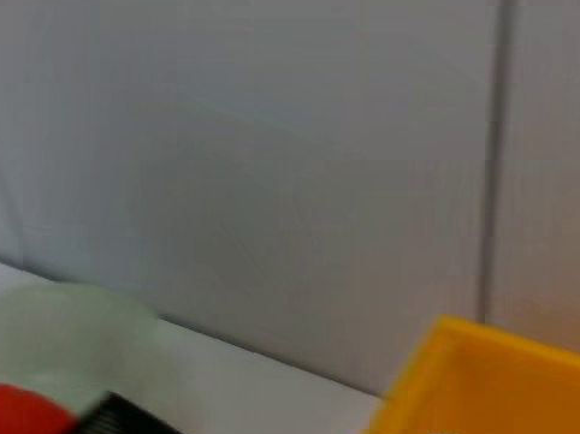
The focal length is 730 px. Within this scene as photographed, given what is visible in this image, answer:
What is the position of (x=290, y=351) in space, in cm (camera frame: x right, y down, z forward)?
(0.0, 9.2, 49.9)

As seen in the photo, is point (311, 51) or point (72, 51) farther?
point (72, 51)

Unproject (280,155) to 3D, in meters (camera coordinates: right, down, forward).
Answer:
(-0.005, -0.035, 0.410)

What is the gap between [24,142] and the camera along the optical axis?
529mm

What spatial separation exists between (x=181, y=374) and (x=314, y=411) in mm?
100

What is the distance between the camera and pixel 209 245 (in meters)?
0.48

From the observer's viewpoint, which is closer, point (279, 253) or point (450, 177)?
point (450, 177)

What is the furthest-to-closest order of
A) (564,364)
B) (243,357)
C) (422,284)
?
(243,357), (422,284), (564,364)

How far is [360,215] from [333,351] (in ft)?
0.37

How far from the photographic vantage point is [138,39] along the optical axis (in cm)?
41.4

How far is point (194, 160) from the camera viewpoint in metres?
0.45

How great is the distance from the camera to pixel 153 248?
0.52 meters

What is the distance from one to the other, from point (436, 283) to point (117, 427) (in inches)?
7.33

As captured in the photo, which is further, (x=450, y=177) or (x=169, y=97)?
(x=169, y=97)

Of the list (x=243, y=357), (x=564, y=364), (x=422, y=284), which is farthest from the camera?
(x=243, y=357)

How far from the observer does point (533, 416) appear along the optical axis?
37.8 centimetres

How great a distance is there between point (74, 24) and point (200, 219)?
0.466 feet

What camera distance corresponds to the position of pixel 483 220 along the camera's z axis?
0.38 m

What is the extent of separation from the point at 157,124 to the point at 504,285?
0.22m

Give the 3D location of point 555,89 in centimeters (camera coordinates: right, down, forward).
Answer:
(11.4, -5.5, 32.2)

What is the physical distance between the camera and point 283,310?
1.578ft

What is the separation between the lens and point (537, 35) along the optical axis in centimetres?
31.4

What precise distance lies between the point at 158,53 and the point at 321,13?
109mm
